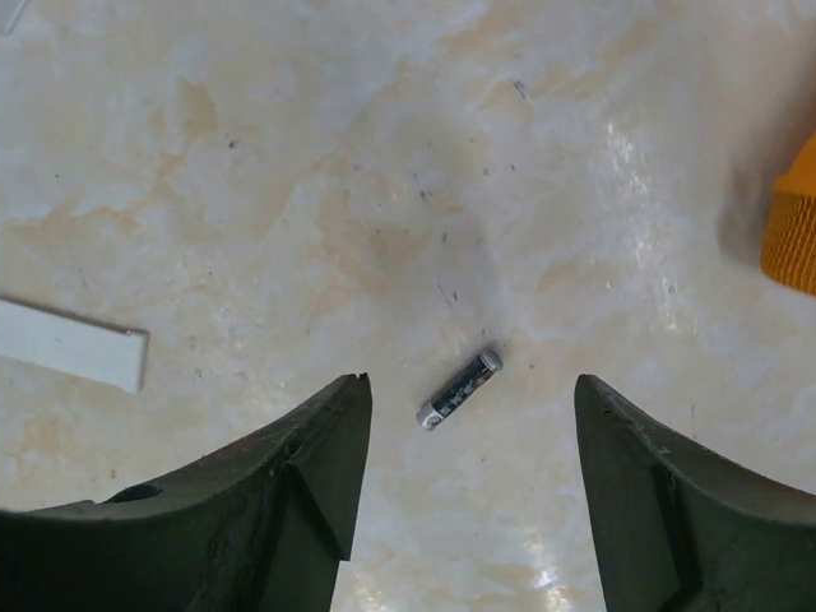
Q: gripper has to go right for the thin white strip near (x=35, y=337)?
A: no
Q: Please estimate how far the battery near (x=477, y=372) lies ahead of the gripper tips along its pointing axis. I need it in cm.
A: around 4.3 cm
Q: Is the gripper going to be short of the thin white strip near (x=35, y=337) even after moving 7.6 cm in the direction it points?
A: no
